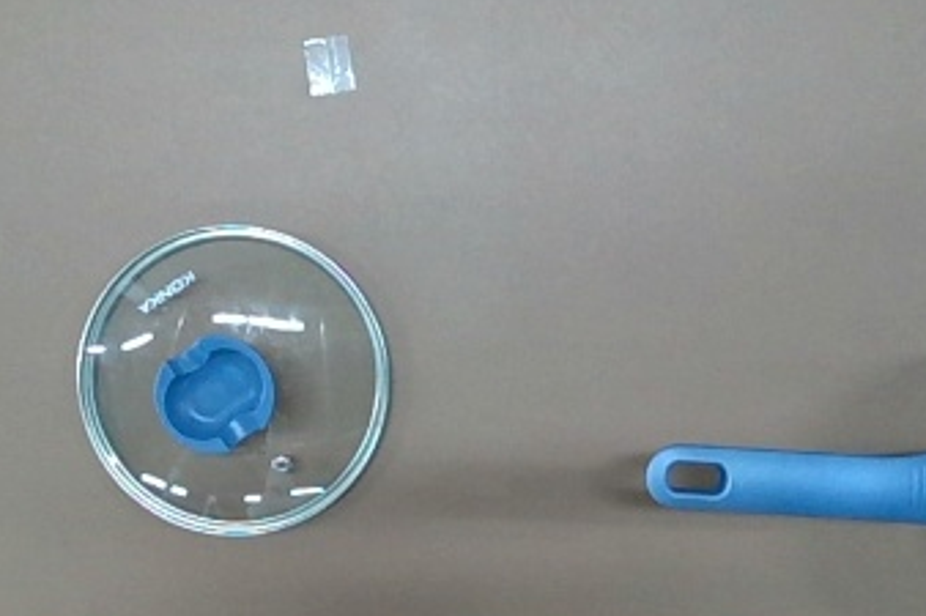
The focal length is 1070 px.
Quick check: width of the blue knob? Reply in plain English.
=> A grasp on the blue knob requires a jaw opening of about 6cm.
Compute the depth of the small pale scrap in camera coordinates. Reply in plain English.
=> The small pale scrap lies at roughly 58cm from the camera.
